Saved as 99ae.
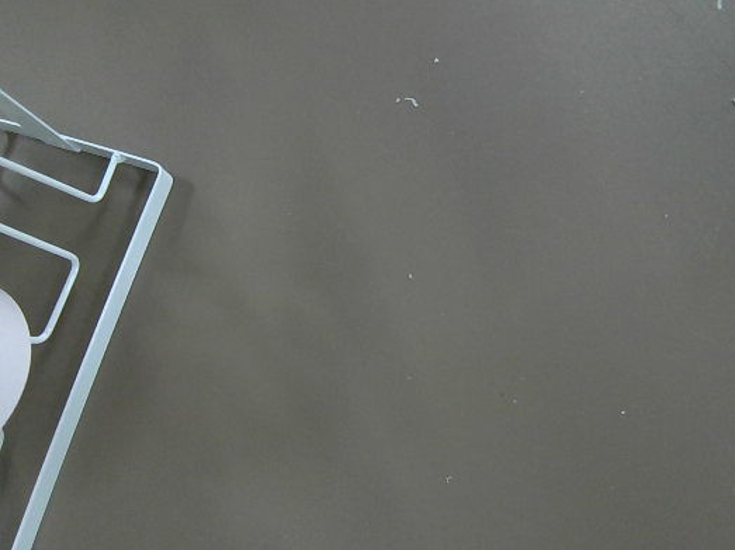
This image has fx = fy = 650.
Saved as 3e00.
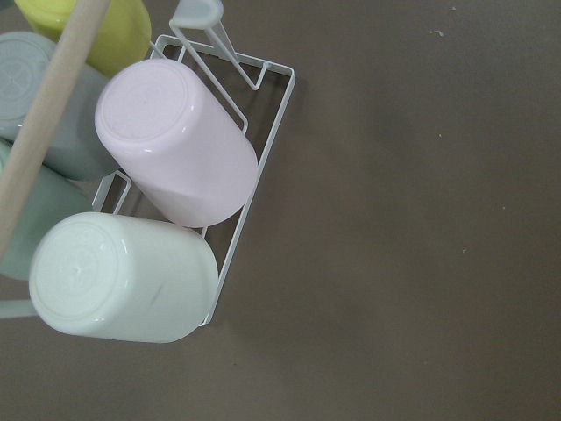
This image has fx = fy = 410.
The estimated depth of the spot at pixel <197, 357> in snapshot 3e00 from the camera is 33.2 centimetres.
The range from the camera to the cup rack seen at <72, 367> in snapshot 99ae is 31.9 centimetres.
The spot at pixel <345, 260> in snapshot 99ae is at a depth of 32.0 centimetres.
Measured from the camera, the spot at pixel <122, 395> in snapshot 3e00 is 33.4 centimetres away.
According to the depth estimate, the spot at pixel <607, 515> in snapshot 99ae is 28.2 centimetres from the camera.
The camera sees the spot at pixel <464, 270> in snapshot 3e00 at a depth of 31.7 centimetres.
